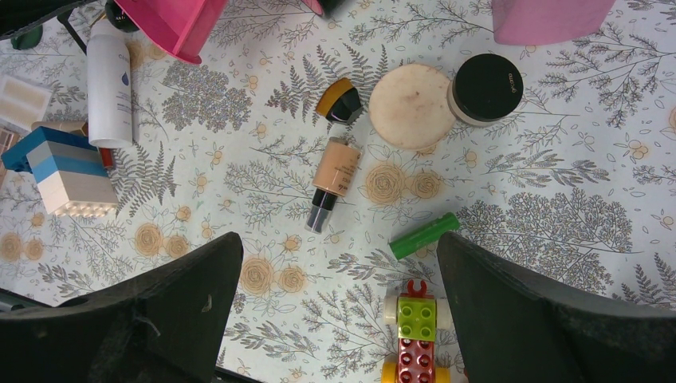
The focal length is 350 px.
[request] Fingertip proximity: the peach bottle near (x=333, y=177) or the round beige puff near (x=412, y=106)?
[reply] the peach bottle
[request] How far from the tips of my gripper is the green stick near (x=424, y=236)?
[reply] about 7.7 inches
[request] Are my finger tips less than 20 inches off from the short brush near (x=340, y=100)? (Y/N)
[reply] Y
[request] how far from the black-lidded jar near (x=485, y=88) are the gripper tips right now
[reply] about 9.3 inches
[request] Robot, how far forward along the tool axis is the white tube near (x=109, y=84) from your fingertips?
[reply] about 10.7 inches
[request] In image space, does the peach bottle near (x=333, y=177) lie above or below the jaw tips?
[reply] above
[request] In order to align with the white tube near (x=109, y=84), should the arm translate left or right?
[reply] left
